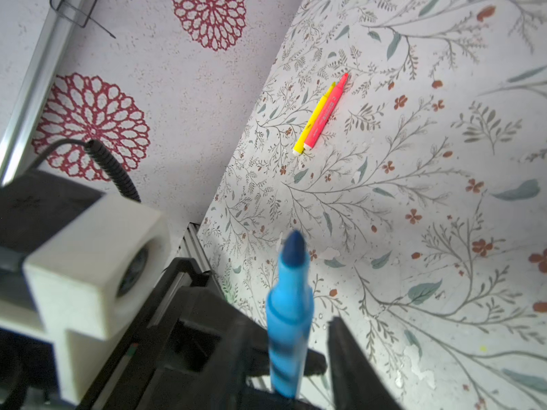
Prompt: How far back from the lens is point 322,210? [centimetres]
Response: 31.4 cm

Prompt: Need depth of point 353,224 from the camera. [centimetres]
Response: 27.0 cm

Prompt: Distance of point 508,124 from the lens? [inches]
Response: 7.0 in

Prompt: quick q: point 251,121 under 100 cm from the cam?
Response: Yes

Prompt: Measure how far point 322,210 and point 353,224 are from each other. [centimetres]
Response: 5.4 cm

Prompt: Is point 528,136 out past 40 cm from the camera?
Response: No

